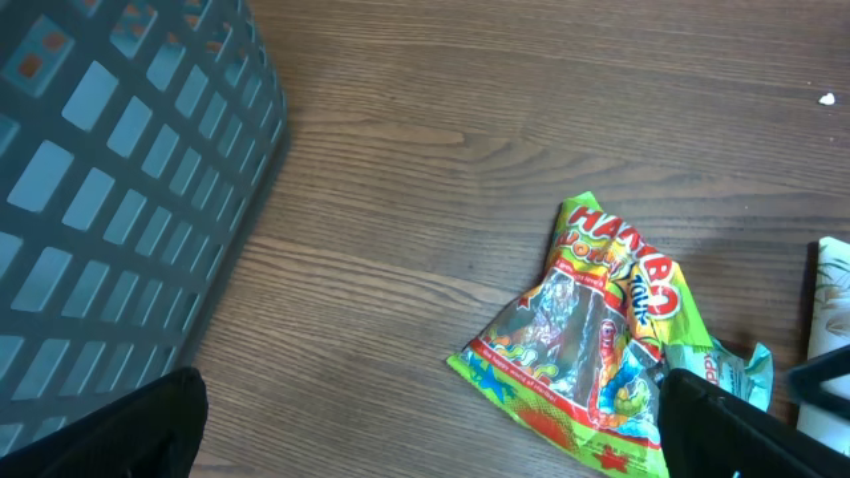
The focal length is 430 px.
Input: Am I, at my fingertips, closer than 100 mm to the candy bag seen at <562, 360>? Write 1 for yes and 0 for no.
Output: 0
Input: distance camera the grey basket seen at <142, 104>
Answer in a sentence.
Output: The camera sees the grey basket at a depth of 196 mm.
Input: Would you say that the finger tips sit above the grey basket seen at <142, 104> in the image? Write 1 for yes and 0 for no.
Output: 0.
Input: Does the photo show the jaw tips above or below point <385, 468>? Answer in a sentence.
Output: The jaw tips appear above point <385, 468> in the photo.
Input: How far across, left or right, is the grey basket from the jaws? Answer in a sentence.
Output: The arm's lateral step to align the jaws with the grey basket is 131 mm to the left.
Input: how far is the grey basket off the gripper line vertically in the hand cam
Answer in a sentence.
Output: In the wrist view, the vertical jog that puts the tool tip in line with the grey basket is 42 mm up.
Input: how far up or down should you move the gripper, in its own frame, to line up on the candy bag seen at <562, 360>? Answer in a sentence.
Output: The gripper's vertical error to the candy bag seen at <562, 360>, expressed in its own frame, is 112 mm down.
